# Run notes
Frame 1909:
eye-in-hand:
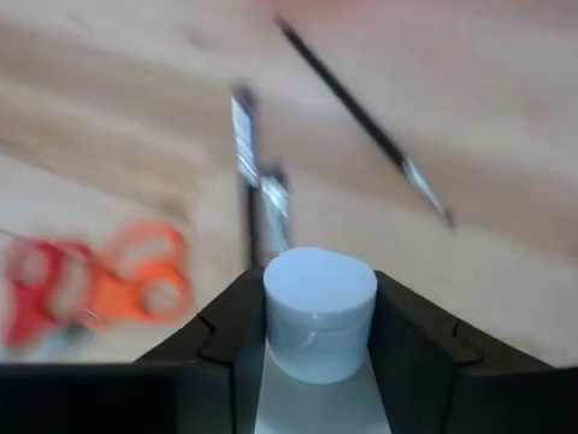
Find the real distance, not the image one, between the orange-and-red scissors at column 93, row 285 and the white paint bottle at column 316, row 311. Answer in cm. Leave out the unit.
20.4
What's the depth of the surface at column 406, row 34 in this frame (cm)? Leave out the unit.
20.9
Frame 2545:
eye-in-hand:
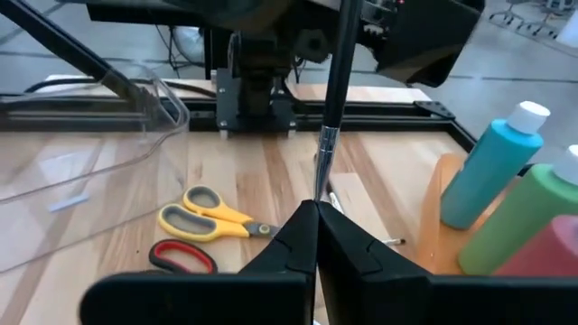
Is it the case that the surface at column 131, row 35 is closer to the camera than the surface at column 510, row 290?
No
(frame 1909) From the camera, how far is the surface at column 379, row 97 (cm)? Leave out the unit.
21.2
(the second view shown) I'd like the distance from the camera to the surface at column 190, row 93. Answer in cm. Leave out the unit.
55.1
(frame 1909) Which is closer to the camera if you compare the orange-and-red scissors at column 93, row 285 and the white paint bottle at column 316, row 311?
white paint bottle
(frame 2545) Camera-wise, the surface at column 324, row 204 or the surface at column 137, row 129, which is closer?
surface at column 324, row 204
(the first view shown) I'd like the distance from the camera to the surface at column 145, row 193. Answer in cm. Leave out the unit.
23.5
